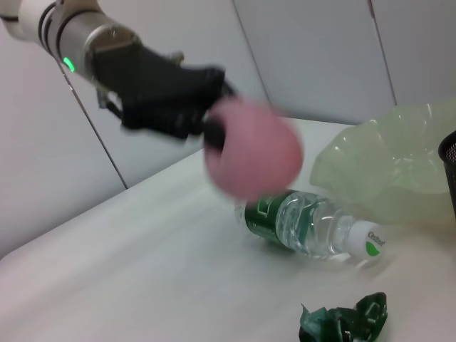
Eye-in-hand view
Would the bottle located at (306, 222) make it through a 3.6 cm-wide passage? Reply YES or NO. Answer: NO
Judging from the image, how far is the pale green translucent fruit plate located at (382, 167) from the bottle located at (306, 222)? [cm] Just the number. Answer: 17
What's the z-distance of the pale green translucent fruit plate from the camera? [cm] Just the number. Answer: 52
